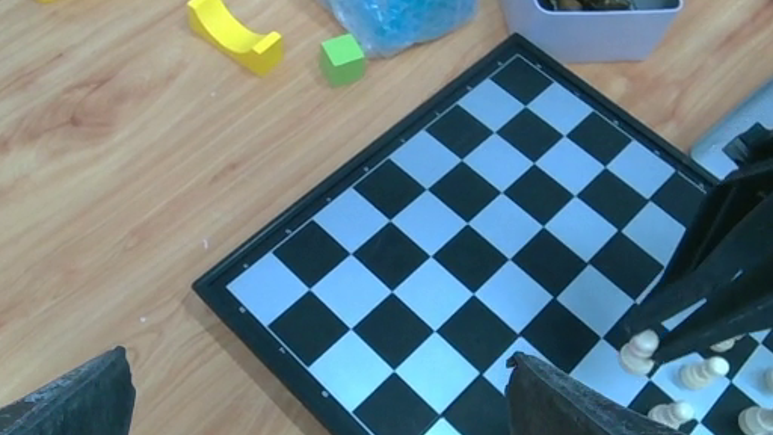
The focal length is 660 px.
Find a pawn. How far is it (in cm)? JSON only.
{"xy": [698, 373], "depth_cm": 38.0}
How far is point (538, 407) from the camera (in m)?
0.128
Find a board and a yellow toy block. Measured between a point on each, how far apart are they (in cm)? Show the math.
Board: at (480, 242), depth: about 41.7 cm
Yellow toy block: at (254, 49), depth: about 47.4 cm
Difference in the image plane: about 20.9 cm
Depth difference = 47.4 - 41.7 = 5.7 cm
Straight-line distance = sqrt(difference in the image plane^2 + depth difference^2) = sqrt(20.9^2 + 5.7^2) = 21.7 cm
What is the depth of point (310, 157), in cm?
46.4
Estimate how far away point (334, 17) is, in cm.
52.2
